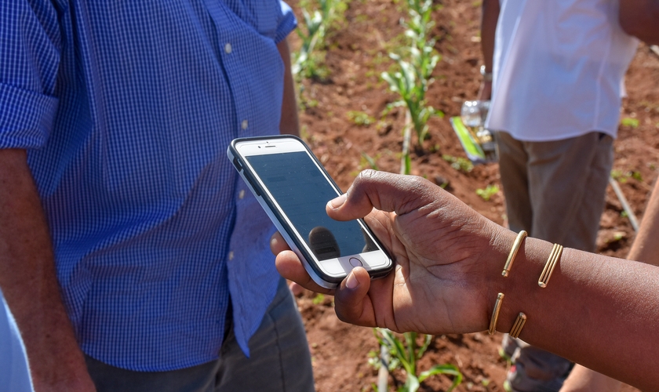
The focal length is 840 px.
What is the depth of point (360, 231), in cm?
56.9
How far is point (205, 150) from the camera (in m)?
0.594
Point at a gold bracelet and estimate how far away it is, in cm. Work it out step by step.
Pixel: (513, 252)
Edge pixels: (504, 276), (522, 230)
Apparent size = sqrt((522 - 504)^2 + (276 - 230)^2) = 49 px
Real size: about 3.1 cm
Distance = focal length * real size / apparent size = 840 * 3.1 / 49 = 53.1 cm
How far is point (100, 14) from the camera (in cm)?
54.8
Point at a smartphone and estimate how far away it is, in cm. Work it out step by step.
Pixel: (305, 208)
Edge pixels: (245, 138), (373, 277)
Apparent size = sqrt((373 - 245)^2 + (277 - 138)^2) = 189 px
Real size: about 12.7 cm
Distance = focal length * real size / apparent size = 840 * 12.7 / 189 = 56.4 cm
